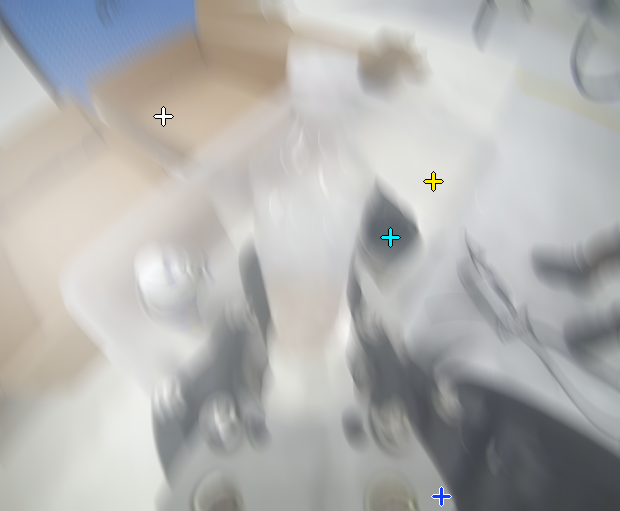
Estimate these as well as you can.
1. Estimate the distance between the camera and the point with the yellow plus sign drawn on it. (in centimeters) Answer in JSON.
{"answer_cm": 26.8}
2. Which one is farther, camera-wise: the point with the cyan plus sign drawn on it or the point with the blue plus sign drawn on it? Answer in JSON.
{"answer": "point with the cyan plus sign drawn on it"}
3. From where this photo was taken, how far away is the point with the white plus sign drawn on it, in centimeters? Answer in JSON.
{"answer_cm": 36.5}
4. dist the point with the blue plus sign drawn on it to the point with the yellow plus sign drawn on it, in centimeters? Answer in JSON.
{"answer_cm": 29.3}
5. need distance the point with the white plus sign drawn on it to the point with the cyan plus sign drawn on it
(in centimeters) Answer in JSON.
{"answer_cm": 41.3}
